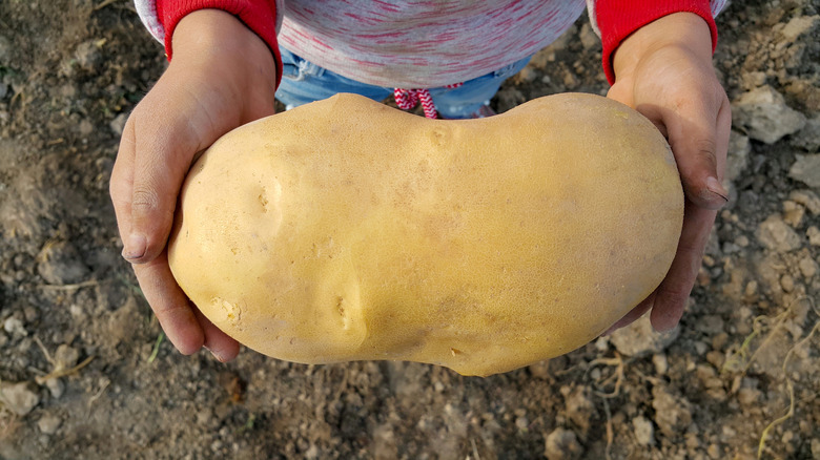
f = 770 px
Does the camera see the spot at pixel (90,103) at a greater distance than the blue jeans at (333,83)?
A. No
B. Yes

B

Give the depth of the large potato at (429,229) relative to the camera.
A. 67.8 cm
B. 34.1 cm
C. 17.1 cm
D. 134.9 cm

B

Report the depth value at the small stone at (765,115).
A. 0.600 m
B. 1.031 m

A

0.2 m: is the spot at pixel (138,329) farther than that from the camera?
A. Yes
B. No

A

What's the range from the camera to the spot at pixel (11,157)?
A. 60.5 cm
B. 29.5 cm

A

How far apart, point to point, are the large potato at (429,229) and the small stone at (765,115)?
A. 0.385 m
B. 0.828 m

A

